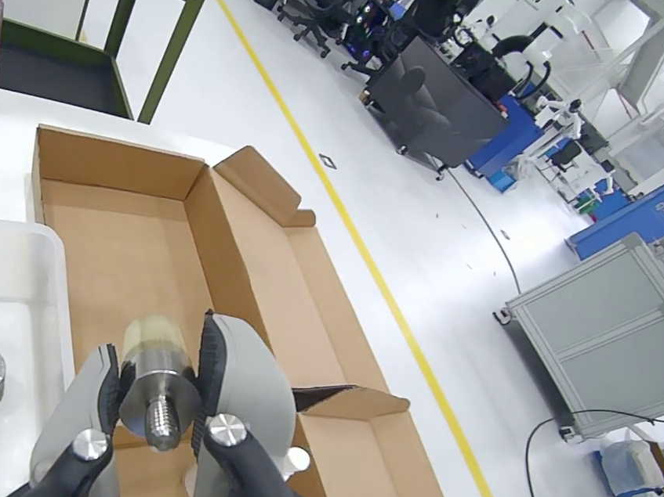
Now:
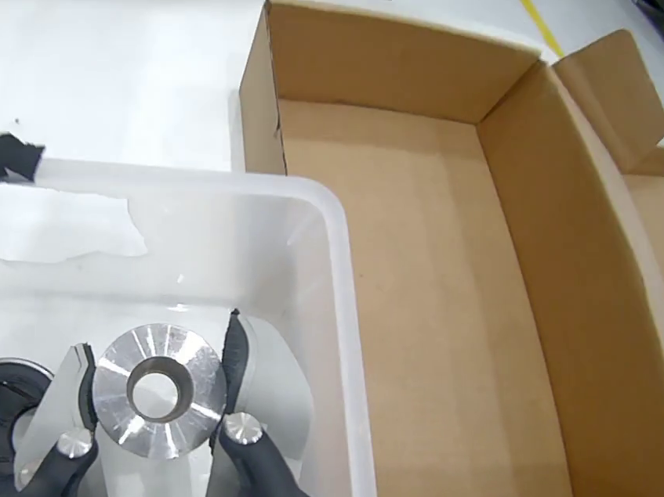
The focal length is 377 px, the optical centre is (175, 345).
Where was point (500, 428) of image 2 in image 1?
[192, 363]
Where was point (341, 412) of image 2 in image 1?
[54, 324]
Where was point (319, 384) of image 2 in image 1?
[50, 318]
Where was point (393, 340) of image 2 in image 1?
[127, 319]
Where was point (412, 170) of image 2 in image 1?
[142, 226]
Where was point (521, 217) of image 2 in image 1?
[204, 252]
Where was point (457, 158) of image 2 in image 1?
[171, 220]
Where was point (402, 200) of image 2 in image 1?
[135, 243]
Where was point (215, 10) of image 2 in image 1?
[16, 121]
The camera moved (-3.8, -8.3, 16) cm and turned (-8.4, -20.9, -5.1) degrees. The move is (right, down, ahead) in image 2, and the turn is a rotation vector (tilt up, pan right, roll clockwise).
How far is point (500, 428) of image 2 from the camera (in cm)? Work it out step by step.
In image 1: (192, 363)
Lens distortion: too large to triangulate
Depth by eye ≈ 22.5 cm
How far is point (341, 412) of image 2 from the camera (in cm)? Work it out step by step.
In image 1: (54, 324)
Lens distortion: small
Without the rotation = (54, 324) rotated by (8.4, 20.9, 5.1) degrees = (199, 265)
Disparity in y = 265 − 412 = -147 px
Pixels from centre = 265 − 345 = -80 px
Depth = (focal length × move down − pixels from centre × move ahead) / disparity = (377 × (-8.3) − (-80) × 16) / (-147) = (-3129.1 − (-1280)) / (-147) = -1849.1 / (-147) = 12.6 cm
